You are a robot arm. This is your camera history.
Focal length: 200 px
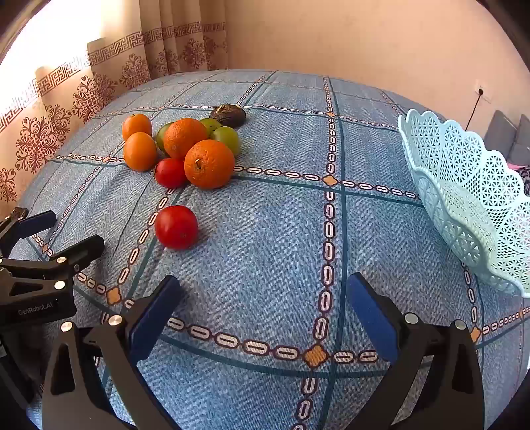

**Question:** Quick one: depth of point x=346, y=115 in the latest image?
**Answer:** About 233 mm.

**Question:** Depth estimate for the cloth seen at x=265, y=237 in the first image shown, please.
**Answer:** About 129 mm.

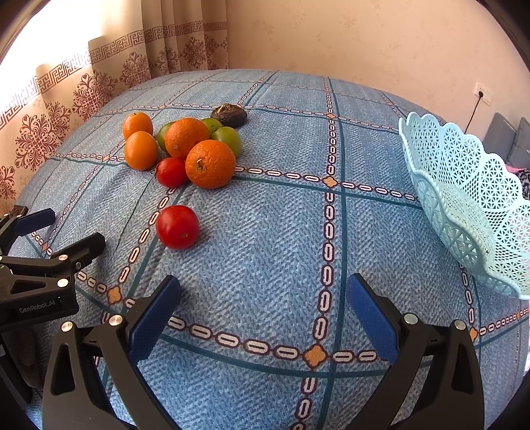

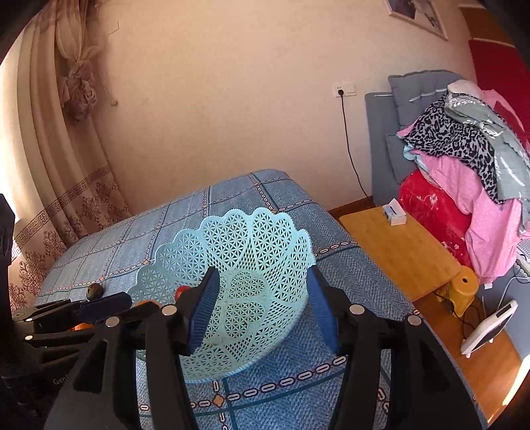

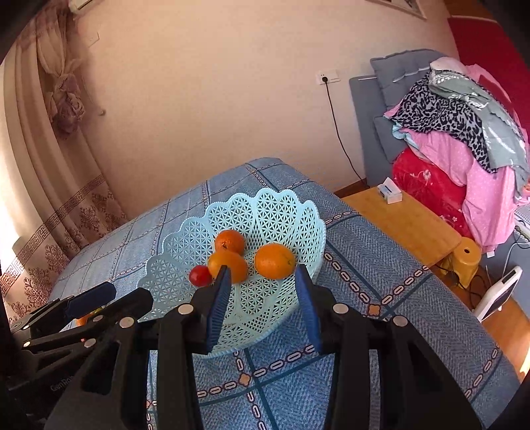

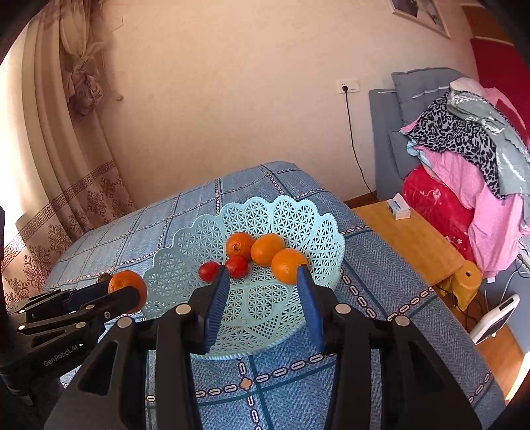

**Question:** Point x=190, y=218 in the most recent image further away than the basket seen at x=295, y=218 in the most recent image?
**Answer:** Yes.

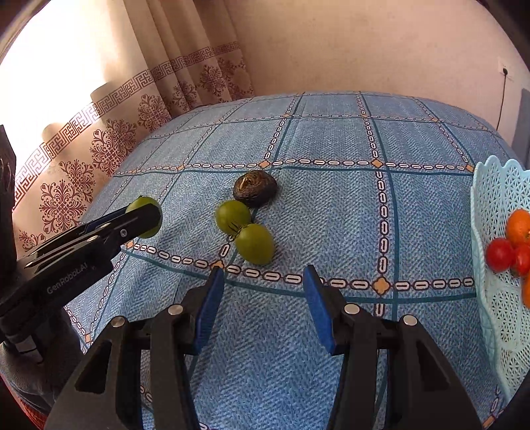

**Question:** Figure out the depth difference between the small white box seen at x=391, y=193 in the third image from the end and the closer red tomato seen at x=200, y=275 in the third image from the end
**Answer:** About 638 mm.

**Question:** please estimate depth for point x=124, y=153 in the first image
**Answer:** About 157 mm.

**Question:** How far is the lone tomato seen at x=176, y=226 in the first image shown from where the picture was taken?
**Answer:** About 110 mm.

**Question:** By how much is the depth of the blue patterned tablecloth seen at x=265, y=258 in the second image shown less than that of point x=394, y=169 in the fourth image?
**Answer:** 967 mm.

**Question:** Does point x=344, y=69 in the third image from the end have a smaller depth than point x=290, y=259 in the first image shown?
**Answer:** No.

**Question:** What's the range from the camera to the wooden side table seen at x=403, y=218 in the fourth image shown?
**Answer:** About 768 mm.

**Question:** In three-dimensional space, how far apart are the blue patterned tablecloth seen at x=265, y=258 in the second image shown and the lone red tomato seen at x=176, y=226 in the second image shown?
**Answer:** About 56 mm.

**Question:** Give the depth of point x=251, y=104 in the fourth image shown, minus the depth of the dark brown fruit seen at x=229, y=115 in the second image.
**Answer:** 848 mm.

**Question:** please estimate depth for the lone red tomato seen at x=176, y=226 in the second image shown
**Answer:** About 111 mm.

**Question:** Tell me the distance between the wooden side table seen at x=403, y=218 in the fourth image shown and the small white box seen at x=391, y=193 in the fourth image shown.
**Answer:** About 158 mm.

